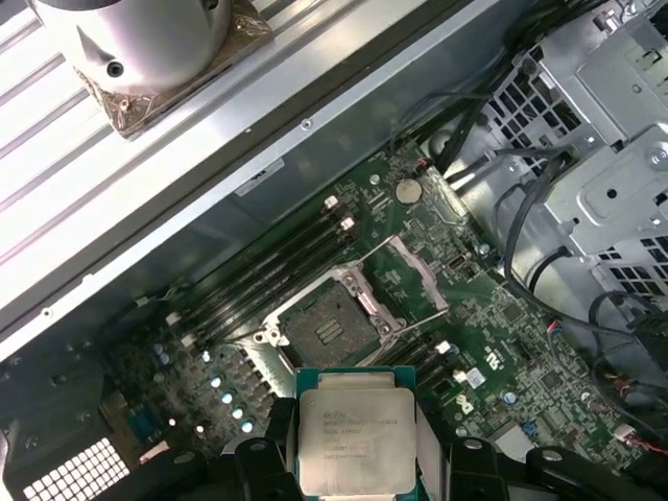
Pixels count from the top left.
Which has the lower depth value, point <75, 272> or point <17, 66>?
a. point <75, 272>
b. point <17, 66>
a
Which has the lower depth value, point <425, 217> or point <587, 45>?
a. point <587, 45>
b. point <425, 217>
a
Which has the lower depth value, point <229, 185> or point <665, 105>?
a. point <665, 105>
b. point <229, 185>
b
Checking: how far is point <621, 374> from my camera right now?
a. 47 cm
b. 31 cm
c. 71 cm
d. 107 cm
b
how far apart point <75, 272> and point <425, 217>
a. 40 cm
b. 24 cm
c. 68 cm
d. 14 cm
b
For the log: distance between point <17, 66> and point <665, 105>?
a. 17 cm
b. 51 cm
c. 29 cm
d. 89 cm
b
